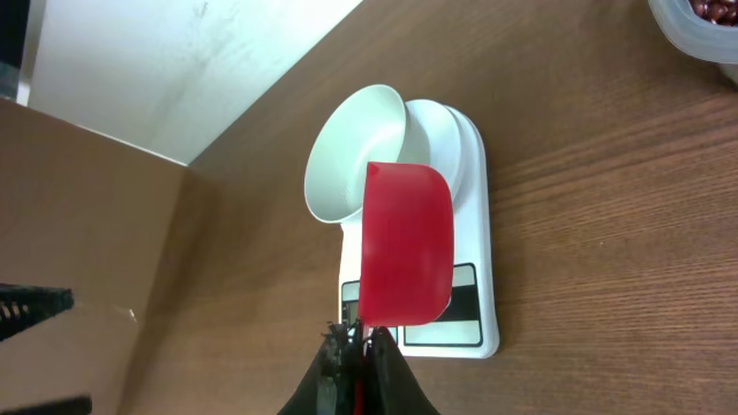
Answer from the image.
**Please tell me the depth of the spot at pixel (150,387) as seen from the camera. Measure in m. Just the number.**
0.70

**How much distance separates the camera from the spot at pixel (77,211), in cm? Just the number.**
86

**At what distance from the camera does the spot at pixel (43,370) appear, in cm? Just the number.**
74

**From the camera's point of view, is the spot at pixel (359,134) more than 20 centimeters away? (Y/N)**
Y

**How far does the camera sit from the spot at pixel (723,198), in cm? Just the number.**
19

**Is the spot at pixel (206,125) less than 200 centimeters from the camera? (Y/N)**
Y

